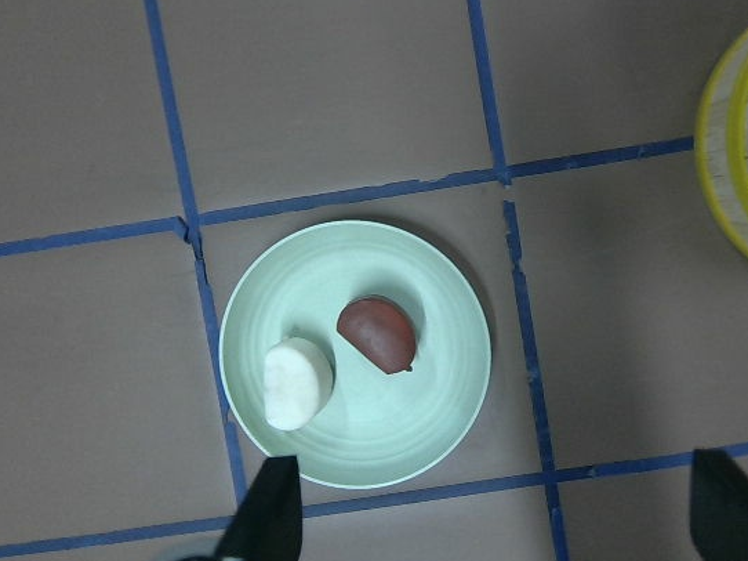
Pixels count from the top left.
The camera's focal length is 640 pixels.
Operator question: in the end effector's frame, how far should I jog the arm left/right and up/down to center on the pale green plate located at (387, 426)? 5.7 cm to the left and 12.2 cm down
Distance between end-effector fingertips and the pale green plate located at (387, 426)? 34.9 cm
